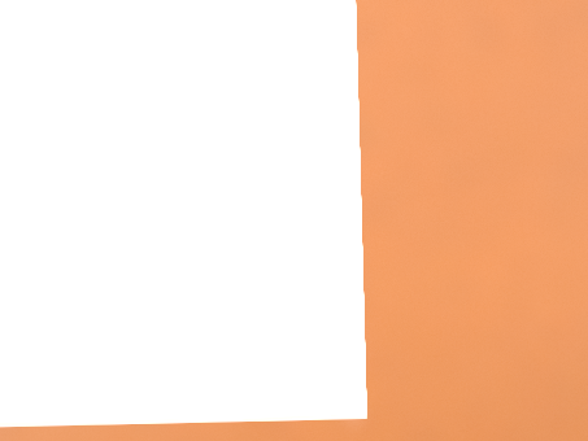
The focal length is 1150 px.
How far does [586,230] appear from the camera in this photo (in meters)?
3.23

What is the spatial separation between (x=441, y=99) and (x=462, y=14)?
9.9 inches

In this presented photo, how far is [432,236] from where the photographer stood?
326cm

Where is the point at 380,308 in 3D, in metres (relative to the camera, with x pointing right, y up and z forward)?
(0.25, -0.25, 3.26)

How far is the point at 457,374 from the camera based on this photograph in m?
3.24

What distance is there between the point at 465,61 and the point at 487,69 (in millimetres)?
67

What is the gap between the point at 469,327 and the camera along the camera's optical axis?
324 centimetres

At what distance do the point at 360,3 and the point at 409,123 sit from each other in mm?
378

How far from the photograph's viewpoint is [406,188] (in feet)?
10.7

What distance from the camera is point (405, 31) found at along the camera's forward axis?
3286 millimetres

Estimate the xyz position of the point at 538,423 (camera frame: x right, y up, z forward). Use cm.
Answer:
(68, -57, 322)

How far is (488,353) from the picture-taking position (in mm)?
3238

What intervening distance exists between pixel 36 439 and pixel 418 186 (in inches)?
51.0

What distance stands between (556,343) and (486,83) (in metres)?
0.76

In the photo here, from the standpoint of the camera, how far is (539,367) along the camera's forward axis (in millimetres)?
3227

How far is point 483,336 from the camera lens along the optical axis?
10.6 ft

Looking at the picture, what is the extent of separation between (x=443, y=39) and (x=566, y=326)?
89 cm

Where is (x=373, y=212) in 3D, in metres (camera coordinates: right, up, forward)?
(0.23, 0.02, 3.27)
